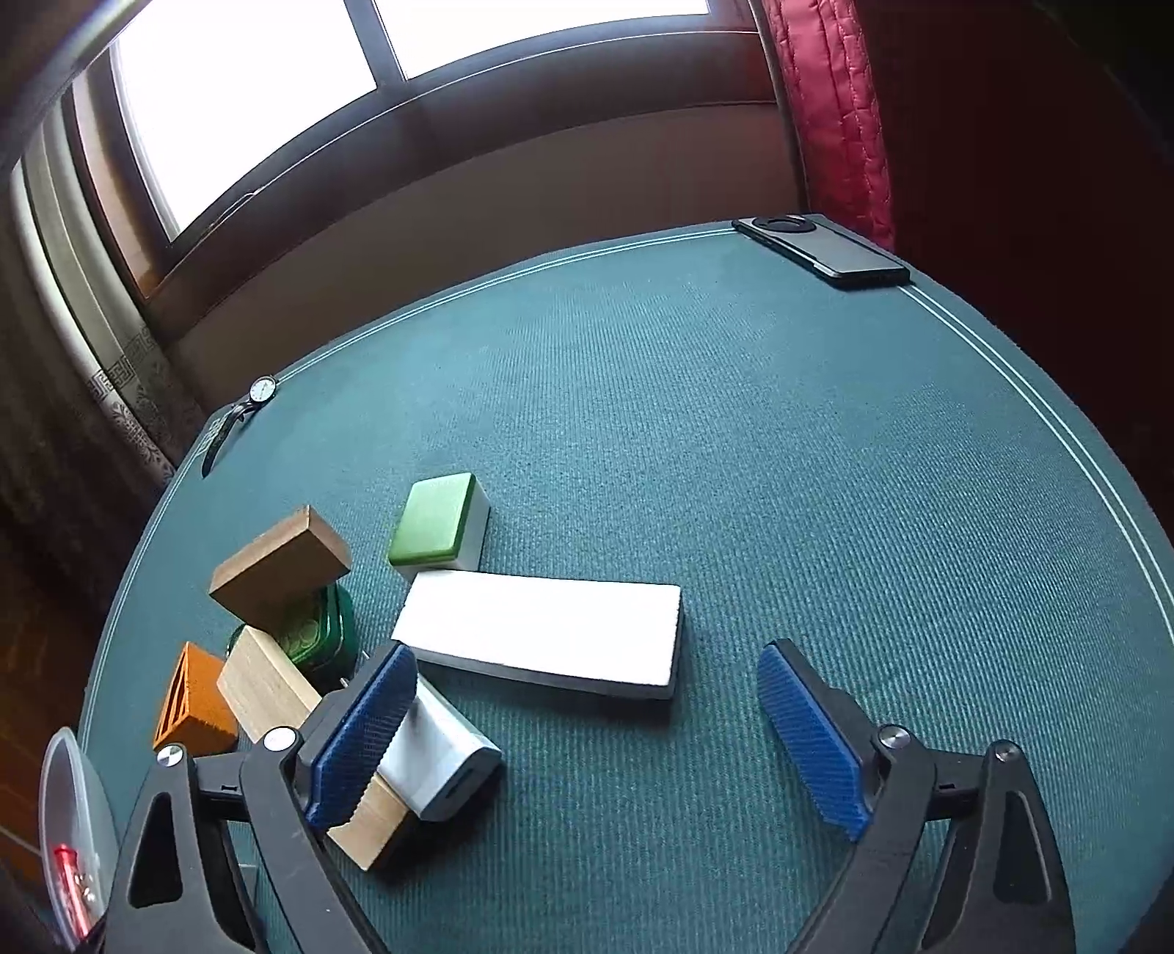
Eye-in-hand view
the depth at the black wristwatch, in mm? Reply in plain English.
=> Approximately 365 millimetres.
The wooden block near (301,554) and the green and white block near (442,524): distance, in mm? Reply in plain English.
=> Estimated: 55 millimetres.
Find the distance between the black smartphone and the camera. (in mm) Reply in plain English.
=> About 246 millimetres from the camera.
